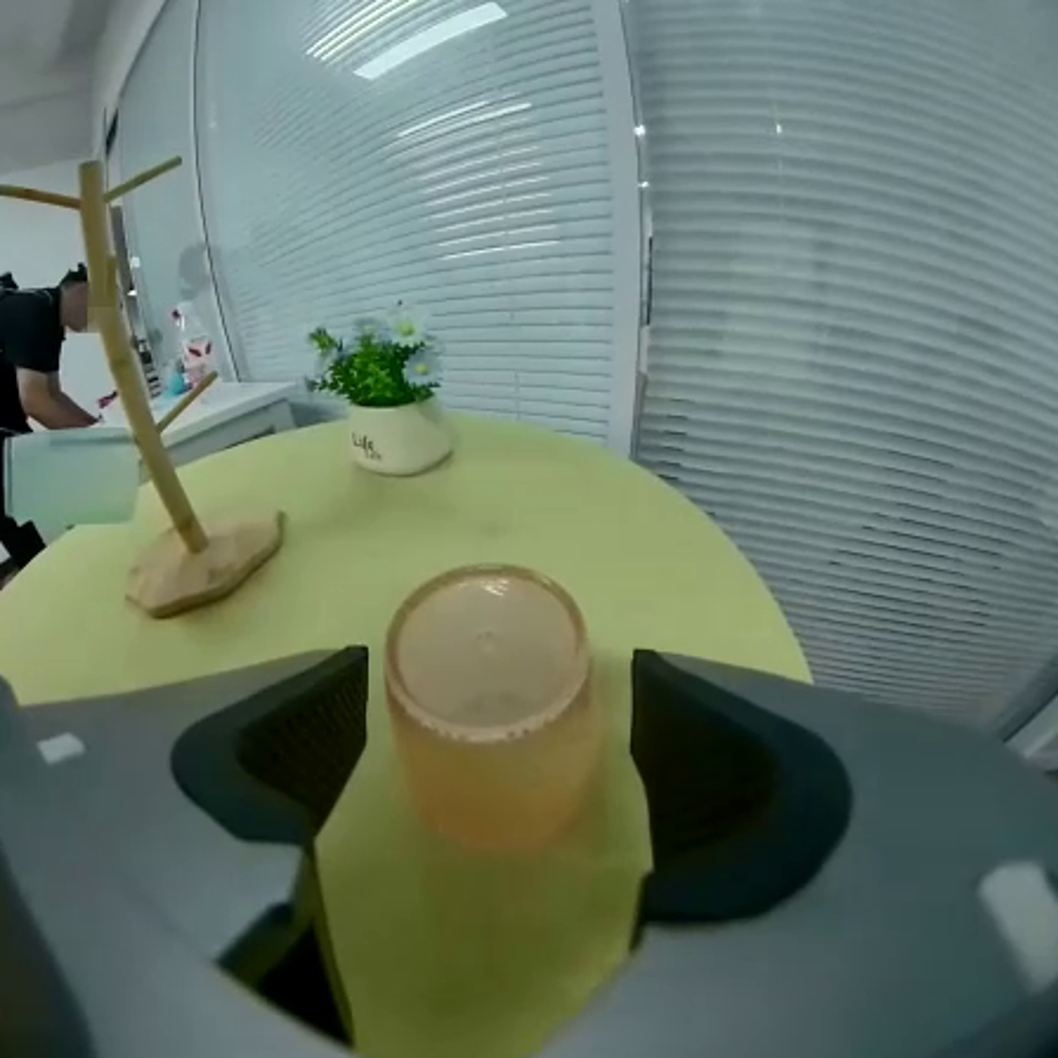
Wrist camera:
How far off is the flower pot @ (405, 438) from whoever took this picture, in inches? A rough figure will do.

15 in

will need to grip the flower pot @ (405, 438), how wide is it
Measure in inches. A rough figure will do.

3 in

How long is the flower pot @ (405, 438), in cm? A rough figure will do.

12 cm

